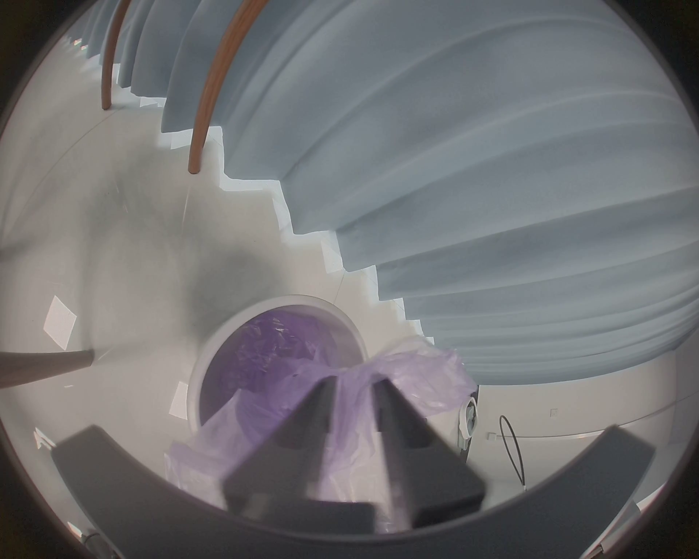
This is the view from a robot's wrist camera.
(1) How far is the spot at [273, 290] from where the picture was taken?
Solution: approximately 426 mm
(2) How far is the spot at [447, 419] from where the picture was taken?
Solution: approximately 1135 mm
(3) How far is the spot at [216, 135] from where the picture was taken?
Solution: approximately 345 mm
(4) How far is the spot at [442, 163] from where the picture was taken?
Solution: approximately 253 mm
